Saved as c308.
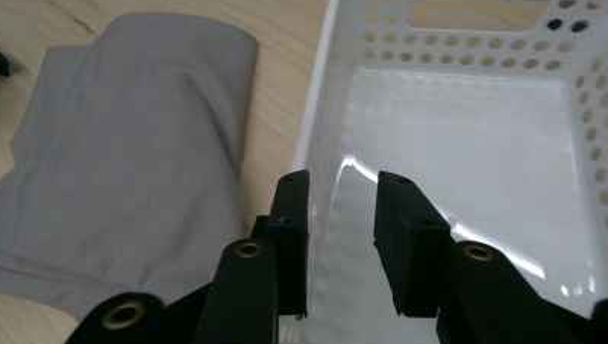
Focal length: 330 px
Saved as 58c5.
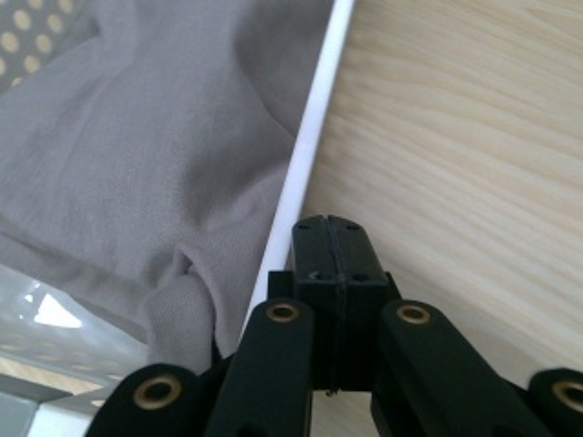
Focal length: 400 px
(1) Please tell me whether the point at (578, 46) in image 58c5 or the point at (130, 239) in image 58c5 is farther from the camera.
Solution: the point at (578, 46) in image 58c5
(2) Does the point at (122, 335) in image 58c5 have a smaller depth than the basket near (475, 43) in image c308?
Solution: yes
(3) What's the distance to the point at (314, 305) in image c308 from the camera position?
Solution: 7 inches
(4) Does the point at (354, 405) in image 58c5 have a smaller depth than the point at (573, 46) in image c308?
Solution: yes
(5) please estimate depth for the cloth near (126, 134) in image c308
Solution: 8 inches
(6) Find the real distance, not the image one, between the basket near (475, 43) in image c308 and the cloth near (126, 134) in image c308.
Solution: 9 inches
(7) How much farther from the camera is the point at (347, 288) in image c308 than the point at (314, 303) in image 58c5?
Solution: 4 inches
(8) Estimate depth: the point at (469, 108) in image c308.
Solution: 9 inches
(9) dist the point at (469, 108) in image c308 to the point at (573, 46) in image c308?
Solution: 3 inches
